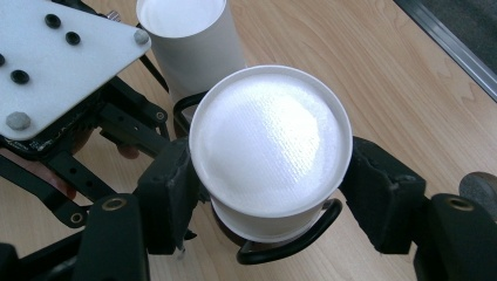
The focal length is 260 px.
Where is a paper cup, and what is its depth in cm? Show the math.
Location: (271, 131)
Opposite edges: (200, 106), (331, 192)
Size in the image = √((331 - 200)² + (192 - 106)²) = 157 px
Real size ≈ 5.2 cm
Distance = focal length × real size / size in the image = 260 × 5.2 / 157 = 8.6 cm
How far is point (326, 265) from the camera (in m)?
0.244
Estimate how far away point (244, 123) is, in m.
0.089
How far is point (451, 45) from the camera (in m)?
1.099
